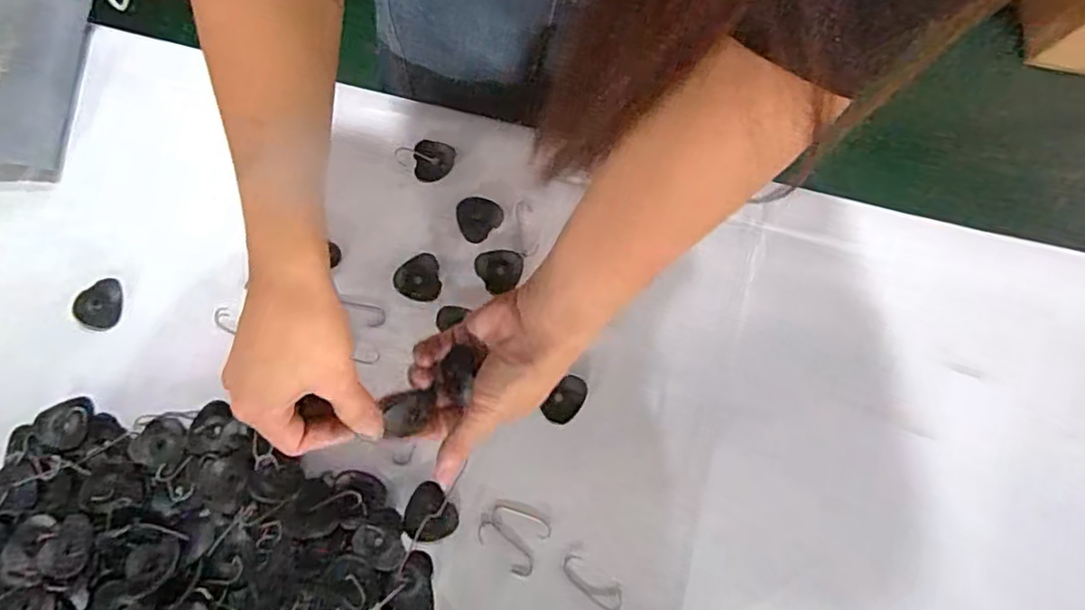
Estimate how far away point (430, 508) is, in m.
0.427
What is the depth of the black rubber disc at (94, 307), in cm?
47.1
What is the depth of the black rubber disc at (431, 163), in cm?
50.6
